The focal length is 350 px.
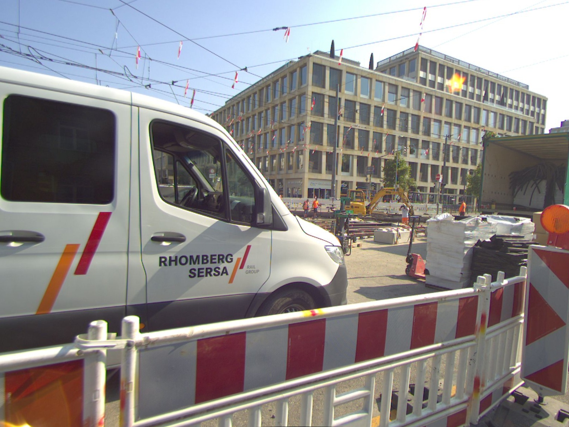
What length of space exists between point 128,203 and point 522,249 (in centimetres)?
306

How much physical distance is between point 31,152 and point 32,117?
8.5 inches

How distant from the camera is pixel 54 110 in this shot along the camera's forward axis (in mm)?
2388

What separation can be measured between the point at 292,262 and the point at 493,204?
12.9 m

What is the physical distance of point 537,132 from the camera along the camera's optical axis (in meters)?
10.9

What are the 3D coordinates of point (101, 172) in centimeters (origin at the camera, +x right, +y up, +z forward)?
(-126, 27, 249)

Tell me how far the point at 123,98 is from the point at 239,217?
120 centimetres

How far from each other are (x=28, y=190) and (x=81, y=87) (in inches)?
29.3

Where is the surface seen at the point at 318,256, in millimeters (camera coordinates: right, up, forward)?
(340, -408, 3422)

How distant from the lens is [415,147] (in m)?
57.5

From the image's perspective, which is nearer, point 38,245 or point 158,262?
point 38,245

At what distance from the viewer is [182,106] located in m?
2.74

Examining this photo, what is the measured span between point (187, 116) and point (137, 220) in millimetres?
873

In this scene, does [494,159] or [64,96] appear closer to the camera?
[64,96]

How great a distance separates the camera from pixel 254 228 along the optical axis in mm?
3061

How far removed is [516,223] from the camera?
646 cm

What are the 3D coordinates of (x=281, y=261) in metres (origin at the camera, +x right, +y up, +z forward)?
(-0.02, -0.41, 3.18)

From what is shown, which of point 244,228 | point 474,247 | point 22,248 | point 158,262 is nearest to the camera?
point 22,248

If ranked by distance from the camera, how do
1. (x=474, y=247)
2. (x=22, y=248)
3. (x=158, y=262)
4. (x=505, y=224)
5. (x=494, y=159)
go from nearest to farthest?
(x=22, y=248)
(x=158, y=262)
(x=474, y=247)
(x=505, y=224)
(x=494, y=159)

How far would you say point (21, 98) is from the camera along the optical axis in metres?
2.28

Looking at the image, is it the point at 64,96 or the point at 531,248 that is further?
the point at 531,248

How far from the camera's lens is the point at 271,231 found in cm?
310

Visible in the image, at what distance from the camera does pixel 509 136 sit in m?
11.6
